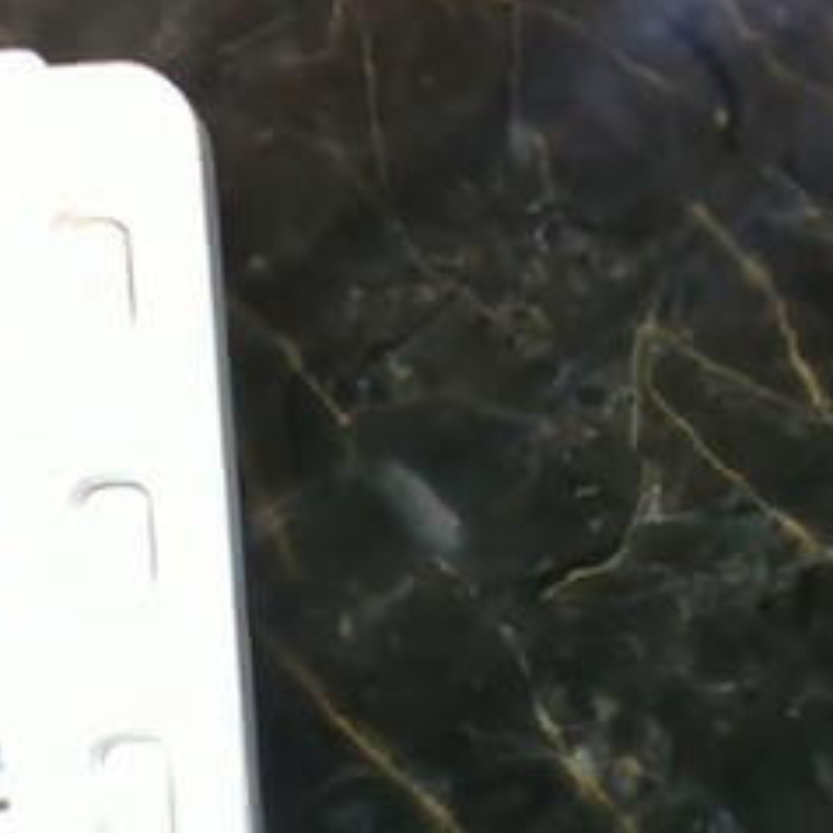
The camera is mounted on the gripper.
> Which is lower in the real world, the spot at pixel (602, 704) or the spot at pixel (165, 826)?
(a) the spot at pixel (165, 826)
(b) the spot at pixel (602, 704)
b
